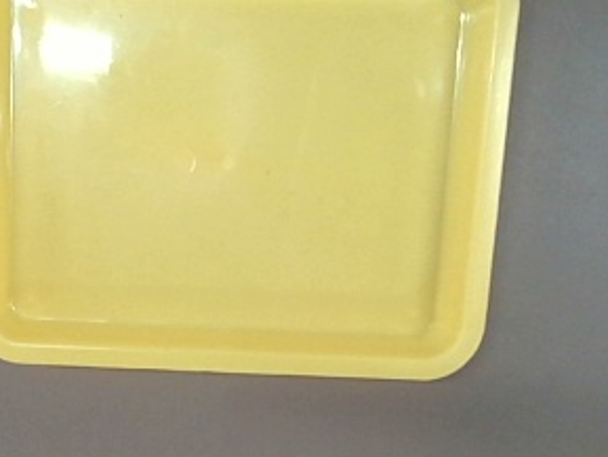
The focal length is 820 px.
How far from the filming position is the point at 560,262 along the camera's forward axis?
0.572 metres

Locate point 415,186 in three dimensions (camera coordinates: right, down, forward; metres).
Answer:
(0.070, -0.026, 0.558)

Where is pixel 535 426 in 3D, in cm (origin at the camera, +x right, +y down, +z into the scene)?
(15.7, 13.7, 57.7)

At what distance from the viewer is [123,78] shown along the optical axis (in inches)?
20.77

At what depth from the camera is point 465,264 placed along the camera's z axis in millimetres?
546

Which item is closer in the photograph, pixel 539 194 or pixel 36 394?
pixel 36 394

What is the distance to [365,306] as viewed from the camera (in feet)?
1.838

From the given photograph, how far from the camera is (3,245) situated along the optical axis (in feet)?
1.689

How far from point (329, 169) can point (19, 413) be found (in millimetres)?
267

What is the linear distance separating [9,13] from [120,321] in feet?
0.689

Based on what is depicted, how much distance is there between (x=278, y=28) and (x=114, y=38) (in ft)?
0.342

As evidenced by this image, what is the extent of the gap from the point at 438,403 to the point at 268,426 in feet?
0.384

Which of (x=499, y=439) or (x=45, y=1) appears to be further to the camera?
(x=499, y=439)

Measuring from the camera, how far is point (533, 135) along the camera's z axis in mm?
564

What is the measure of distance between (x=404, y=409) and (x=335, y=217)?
0.459 feet

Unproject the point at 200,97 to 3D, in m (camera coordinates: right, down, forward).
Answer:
(-0.067, -0.083, 0.535)

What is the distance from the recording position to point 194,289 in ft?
1.781

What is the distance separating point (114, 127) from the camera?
20.81 inches

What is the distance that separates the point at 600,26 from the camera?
0.565 metres

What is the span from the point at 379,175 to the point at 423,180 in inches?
1.14

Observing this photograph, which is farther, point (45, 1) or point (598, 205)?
point (598, 205)
